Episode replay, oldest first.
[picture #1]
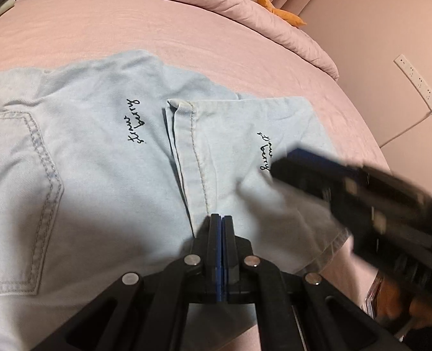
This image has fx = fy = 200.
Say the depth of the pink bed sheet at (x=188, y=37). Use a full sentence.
From the viewpoint of this photo, the pink bed sheet at (x=188, y=37) is 9.1 inches away.
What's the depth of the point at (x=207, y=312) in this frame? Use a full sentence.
The distance from the camera to the point at (x=207, y=312) is 3.6 inches.
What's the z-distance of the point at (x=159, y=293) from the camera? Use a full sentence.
The estimated depth of the point at (x=159, y=293) from the camera is 2.2 inches.
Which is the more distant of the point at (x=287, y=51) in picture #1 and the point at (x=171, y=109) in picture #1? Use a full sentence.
Of the point at (x=287, y=51) in picture #1 and the point at (x=171, y=109) in picture #1, the camera is farther from the point at (x=287, y=51) in picture #1.
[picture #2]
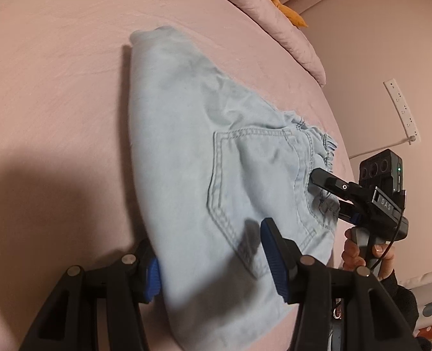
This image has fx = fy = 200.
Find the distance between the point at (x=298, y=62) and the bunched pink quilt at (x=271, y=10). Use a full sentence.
From the point at (x=298, y=62) to the bunched pink quilt at (x=271, y=10) it is 9.6 inches.
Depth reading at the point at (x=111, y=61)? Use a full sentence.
Along the camera's viewing axis, the point at (x=111, y=61) is 4.1 inches out.
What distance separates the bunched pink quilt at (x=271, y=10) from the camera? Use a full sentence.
The bunched pink quilt at (x=271, y=10) is at a depth of 15.7 inches.
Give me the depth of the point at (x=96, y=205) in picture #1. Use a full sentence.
The camera is separated from the point at (x=96, y=205) in picture #1 by 3.5 inches.
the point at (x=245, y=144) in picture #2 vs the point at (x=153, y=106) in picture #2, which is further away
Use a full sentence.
Between the point at (x=245, y=144) in picture #2 and the point at (x=153, y=106) in picture #2, the one lying at greater depth is the point at (x=245, y=144) in picture #2.
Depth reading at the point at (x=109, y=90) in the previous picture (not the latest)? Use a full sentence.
The depth of the point at (x=109, y=90) in the previous picture (not the latest) is 4.7 inches.
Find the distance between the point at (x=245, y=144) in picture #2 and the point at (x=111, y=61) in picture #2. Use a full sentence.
Taking depth into account, the point at (x=245, y=144) in picture #2 and the point at (x=111, y=61) in picture #2 are 4.3 inches apart.
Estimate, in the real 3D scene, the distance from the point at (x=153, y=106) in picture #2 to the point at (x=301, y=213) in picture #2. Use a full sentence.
Going straight from the point at (x=153, y=106) in picture #2 to the point at (x=301, y=213) in picture #2 covers 5.6 inches.
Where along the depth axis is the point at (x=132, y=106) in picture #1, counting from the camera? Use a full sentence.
Seen from the camera, the point at (x=132, y=106) in picture #1 lies at a depth of 4.9 inches.
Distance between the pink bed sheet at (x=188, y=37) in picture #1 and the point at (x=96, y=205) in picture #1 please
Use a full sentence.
The Euclidean distance from the pink bed sheet at (x=188, y=37) in picture #1 to the point at (x=96, y=205) in picture #1 measures 10.1 inches.
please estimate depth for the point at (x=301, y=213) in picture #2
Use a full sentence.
In camera coordinates, the point at (x=301, y=213) in picture #2 has a depth of 6.2 inches.
